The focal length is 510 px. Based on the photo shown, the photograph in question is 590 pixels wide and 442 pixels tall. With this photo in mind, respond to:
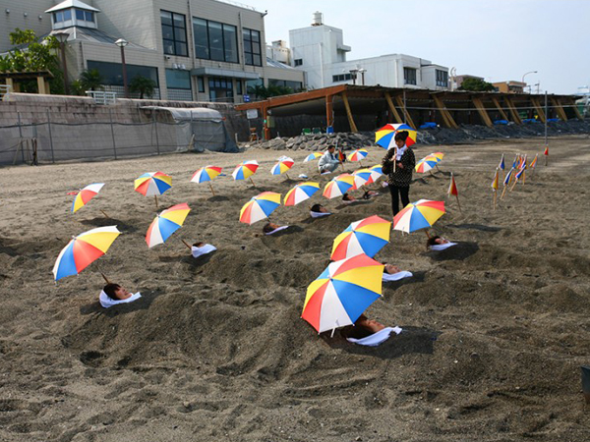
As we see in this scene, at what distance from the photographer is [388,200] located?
1227 centimetres

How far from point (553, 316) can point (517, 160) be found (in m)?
9.86

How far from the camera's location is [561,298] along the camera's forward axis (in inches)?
228

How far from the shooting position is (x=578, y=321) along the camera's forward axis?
5.27m

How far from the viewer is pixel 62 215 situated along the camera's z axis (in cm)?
1076

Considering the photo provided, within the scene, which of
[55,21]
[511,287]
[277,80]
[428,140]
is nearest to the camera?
[511,287]

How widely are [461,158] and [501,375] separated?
17769 millimetres

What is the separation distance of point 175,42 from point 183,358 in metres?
46.5

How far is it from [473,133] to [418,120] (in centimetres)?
509

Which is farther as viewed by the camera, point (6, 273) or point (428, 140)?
point (428, 140)

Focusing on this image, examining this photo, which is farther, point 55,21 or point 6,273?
point 55,21

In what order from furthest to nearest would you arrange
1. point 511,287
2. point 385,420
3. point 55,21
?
point 55,21
point 511,287
point 385,420

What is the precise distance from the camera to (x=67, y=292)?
688 cm

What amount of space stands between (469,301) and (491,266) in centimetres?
135

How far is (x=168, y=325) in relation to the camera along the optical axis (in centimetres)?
568

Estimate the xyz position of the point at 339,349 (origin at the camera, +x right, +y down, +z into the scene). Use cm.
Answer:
(43, 122, 481)

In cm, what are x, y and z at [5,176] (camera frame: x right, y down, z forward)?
(-980, -151, 1712)

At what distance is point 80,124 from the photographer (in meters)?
24.2

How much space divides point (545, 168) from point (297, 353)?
585 inches

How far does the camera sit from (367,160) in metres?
20.9

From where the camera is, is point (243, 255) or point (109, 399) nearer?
point (109, 399)

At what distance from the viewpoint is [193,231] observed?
32.9 ft

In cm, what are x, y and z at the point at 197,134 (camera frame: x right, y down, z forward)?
(-559, -497, 2891)
